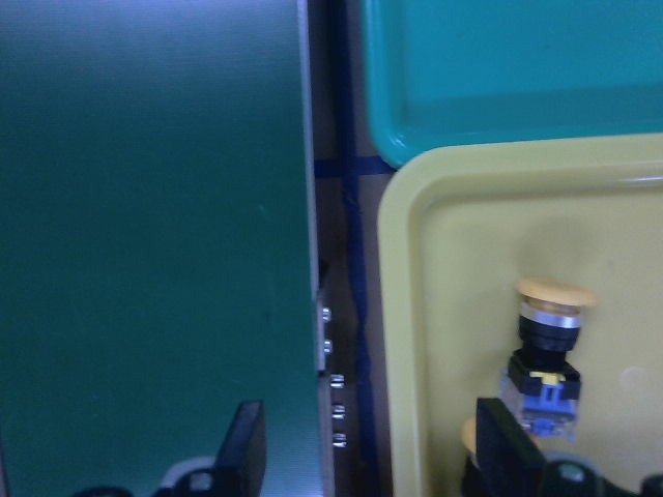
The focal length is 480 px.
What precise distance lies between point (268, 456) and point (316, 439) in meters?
0.02

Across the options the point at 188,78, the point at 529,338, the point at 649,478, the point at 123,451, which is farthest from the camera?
the point at 529,338

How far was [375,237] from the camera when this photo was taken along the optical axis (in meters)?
0.27

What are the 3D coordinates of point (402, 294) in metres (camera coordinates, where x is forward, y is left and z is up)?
(0.243, -0.035, -0.023)

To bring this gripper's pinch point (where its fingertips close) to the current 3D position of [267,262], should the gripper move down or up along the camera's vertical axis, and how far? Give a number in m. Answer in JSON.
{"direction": "up", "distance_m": 0.052}

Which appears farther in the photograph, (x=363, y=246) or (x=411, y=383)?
(x=363, y=246)

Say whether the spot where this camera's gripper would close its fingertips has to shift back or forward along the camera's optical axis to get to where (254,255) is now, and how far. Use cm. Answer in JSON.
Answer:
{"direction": "forward", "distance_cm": 4.1}

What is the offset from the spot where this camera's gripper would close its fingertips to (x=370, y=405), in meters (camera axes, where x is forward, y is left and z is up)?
(0.123, -0.010, -0.035)

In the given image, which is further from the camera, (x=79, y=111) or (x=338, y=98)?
(x=338, y=98)

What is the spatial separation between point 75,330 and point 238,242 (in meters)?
0.08

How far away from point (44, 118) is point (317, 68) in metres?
0.13

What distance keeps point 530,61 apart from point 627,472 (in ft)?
0.78

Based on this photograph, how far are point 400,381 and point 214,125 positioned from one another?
0.15m

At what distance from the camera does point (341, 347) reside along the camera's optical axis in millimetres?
279

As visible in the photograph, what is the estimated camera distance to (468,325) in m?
0.27

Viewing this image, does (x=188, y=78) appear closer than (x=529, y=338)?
Yes

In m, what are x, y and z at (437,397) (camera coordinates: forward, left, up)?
(0.279, -0.060, -0.086)

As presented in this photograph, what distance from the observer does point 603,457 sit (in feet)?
0.91

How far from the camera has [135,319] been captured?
0.685 feet

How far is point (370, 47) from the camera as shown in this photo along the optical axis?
231 mm

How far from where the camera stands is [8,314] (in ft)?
0.69

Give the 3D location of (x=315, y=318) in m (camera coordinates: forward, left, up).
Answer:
(0.204, 0.008, -0.030)

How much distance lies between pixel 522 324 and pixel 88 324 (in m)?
0.21

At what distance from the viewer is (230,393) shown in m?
0.21

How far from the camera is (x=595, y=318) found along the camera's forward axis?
26.5cm

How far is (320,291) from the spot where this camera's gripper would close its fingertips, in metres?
0.07

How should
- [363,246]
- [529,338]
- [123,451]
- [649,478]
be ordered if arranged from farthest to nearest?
[363,246] > [529,338] > [123,451] > [649,478]
